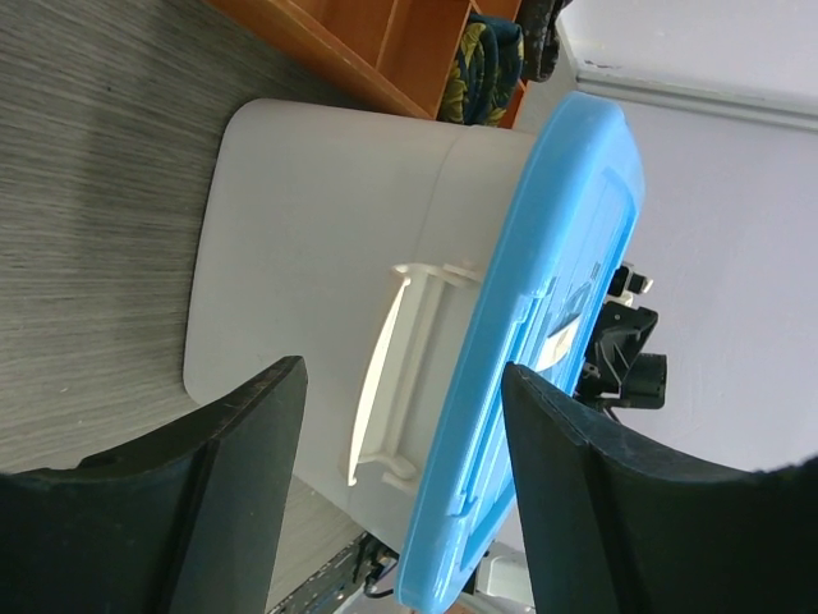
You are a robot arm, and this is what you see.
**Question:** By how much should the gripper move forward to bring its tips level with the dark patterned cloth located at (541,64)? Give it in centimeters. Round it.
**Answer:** 37

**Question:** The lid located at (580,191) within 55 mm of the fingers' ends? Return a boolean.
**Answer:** false

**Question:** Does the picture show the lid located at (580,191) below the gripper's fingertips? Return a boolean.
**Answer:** false

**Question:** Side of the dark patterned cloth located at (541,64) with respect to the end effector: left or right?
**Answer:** right

